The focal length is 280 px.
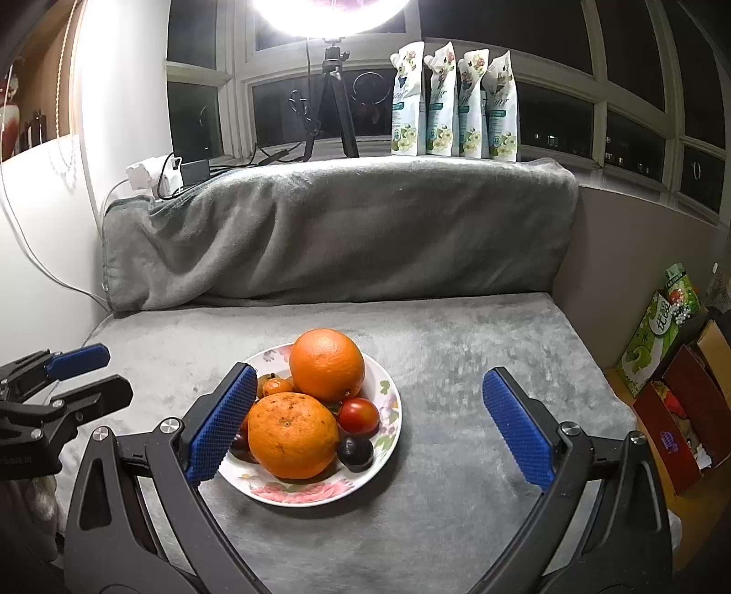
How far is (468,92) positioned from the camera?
0.400m

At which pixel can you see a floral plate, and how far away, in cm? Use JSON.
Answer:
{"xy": [389, 414], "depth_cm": 22.1}

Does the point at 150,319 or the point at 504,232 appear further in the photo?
the point at 150,319

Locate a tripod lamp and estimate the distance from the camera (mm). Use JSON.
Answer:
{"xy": [333, 67], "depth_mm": 343}

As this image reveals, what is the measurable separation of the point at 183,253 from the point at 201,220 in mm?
71

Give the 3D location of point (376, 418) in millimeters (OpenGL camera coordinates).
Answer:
(7, -104, -209)

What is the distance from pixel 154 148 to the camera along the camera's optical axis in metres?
0.501

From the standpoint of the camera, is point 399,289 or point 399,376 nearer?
point 399,376

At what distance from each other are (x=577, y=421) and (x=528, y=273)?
23.8cm

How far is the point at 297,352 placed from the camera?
0.771 feet

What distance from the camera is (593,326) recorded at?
0.438 metres

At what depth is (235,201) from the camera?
34.5 centimetres

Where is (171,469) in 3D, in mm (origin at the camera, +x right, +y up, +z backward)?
(-51, -47, -48)

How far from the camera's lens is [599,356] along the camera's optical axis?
0.481 metres

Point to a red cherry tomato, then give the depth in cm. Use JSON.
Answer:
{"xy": [359, 415], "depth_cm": 20.6}

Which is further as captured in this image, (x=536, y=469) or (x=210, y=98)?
(x=210, y=98)

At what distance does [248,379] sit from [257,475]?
0.139 meters

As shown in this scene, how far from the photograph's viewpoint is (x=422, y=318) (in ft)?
1.198

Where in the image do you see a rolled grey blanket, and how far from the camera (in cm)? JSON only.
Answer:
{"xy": [338, 229], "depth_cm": 35.4}

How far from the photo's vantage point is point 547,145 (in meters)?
0.914

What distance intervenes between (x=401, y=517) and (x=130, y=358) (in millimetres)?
423
